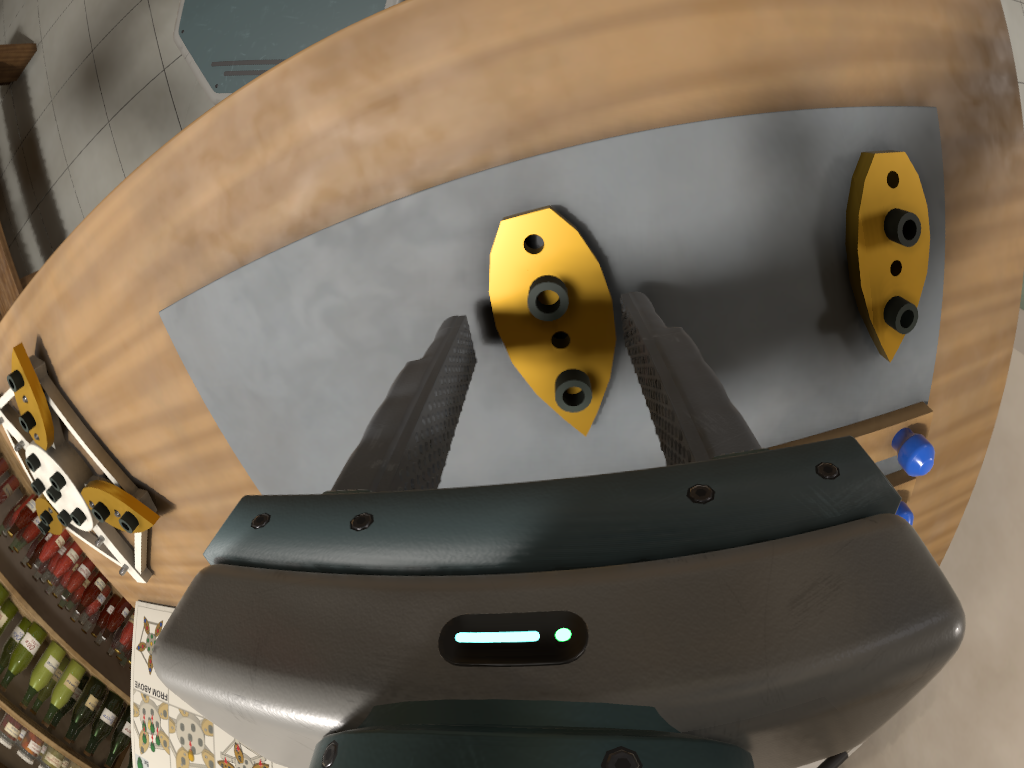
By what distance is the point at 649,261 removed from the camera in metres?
0.21

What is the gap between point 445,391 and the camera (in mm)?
157

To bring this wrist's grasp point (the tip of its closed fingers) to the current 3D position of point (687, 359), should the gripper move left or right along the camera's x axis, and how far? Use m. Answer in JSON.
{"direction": "right", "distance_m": 0.037}

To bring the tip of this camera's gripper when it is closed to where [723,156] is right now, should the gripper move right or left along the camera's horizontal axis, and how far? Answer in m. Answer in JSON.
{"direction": "right", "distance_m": 0.082}

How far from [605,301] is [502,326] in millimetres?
50

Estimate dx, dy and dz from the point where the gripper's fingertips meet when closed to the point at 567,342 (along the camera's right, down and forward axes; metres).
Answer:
(0.012, 0.005, 0.018)

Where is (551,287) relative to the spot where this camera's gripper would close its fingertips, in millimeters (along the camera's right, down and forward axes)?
(1, -16, -11)

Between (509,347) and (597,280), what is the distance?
2.10 inches

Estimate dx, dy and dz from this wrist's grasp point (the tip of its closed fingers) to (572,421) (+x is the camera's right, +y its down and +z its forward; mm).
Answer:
(16, 45, 35)

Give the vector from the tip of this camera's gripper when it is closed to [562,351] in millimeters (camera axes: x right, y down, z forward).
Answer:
(9, 9, 16)

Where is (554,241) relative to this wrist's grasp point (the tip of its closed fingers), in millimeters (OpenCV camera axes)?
(3, -38, -9)

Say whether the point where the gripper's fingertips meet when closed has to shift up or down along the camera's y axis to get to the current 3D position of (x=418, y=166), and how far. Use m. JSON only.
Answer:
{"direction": "up", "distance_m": 0.080}

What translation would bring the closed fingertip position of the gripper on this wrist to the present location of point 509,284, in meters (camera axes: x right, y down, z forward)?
(-0.017, -0.020, 0.002)

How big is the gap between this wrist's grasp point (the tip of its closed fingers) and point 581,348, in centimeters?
2.4

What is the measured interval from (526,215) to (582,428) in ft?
0.37

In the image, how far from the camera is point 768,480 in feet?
0.22

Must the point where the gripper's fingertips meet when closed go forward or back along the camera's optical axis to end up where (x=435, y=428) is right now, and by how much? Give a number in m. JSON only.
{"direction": "back", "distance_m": 0.065}

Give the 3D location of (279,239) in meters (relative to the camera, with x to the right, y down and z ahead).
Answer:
(-0.128, -0.080, 0.224)

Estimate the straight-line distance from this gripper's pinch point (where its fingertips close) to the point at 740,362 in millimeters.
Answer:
112

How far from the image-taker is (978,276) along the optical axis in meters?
0.19
